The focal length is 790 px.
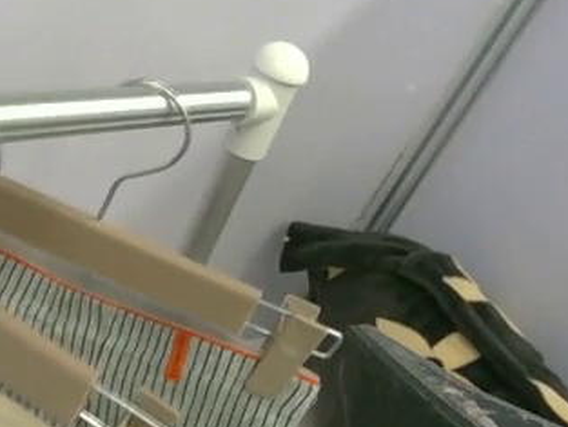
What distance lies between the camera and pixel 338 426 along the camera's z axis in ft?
3.14

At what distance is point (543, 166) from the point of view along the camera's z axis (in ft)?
3.29

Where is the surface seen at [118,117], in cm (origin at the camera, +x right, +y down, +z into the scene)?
(-7.3, -4.2, 34.0)

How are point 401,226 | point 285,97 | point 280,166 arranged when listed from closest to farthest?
point 285,97 → point 280,166 → point 401,226

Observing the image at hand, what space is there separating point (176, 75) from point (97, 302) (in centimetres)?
37.5

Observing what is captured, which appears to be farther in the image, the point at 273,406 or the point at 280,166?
the point at 280,166

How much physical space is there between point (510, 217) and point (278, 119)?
66.1 cm

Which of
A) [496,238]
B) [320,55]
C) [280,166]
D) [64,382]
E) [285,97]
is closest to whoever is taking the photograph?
[64,382]

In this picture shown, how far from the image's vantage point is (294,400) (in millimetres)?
436

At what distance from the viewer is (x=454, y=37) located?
1005 millimetres

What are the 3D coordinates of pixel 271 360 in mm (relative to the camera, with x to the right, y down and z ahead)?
(-8, 79, 425)

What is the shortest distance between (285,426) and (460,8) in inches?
26.59

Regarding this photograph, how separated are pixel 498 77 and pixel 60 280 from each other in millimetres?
745

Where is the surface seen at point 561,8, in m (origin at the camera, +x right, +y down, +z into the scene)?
(0.313, -0.237, 0.984)

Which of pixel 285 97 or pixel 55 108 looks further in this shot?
pixel 285 97

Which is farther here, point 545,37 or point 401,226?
point 401,226

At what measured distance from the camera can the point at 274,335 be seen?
1.396 ft

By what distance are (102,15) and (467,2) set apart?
19.12 inches

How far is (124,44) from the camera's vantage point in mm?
699

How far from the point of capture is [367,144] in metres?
1.04

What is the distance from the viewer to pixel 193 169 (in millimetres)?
872

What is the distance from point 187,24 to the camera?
0.73 meters

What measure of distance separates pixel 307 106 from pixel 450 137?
250 millimetres
